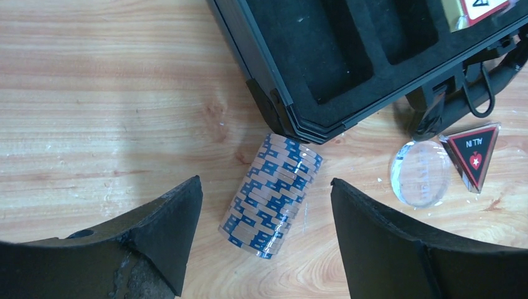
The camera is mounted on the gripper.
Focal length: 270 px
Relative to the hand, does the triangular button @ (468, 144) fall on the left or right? right
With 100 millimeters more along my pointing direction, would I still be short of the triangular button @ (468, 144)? no
